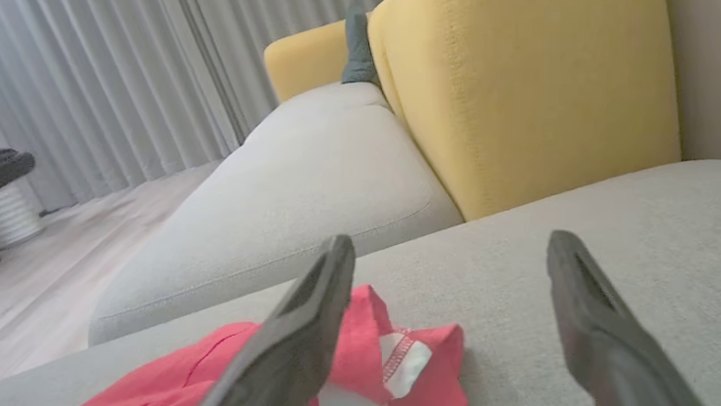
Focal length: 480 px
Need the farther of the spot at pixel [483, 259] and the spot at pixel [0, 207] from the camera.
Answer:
The spot at pixel [0, 207].
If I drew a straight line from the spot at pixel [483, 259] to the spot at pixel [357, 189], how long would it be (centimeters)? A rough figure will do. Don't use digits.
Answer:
Forty-one centimetres.
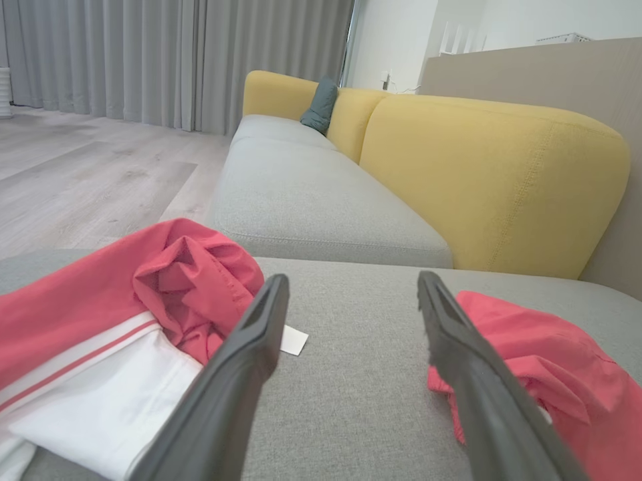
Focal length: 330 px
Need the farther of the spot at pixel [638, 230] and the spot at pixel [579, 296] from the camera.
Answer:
The spot at pixel [638, 230].
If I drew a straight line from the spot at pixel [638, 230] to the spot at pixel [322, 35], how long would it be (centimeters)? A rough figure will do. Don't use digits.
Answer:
Three hundred fifty centimetres.
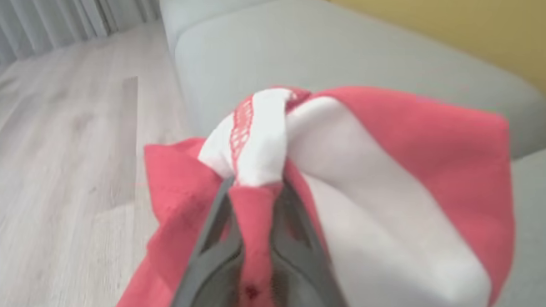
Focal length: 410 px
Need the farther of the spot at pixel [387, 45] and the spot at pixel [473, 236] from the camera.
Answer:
The spot at pixel [387, 45].
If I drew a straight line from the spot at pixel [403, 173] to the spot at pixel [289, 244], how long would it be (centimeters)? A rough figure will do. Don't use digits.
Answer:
Four centimetres.
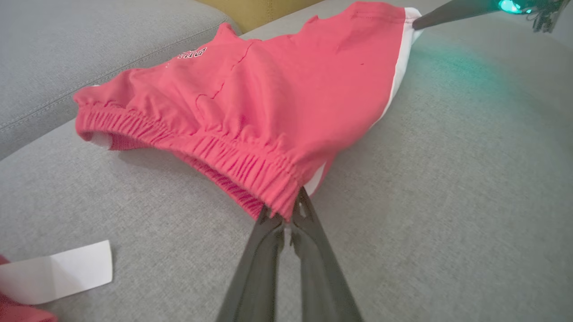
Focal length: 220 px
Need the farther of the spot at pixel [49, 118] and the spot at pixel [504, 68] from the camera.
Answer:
The spot at pixel [49, 118].
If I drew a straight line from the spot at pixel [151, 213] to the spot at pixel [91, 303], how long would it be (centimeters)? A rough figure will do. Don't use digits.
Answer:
Six centimetres.
